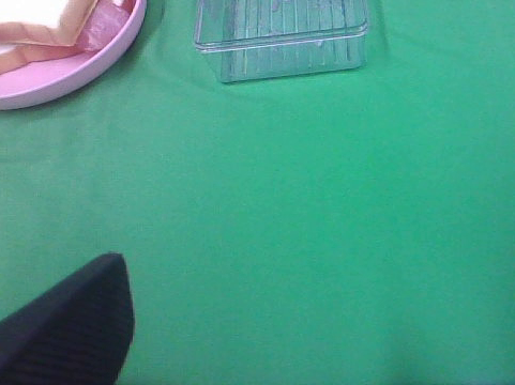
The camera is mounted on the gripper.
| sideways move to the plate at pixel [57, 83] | 20.0 centimetres to the left |
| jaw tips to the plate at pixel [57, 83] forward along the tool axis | 30.8 centimetres |
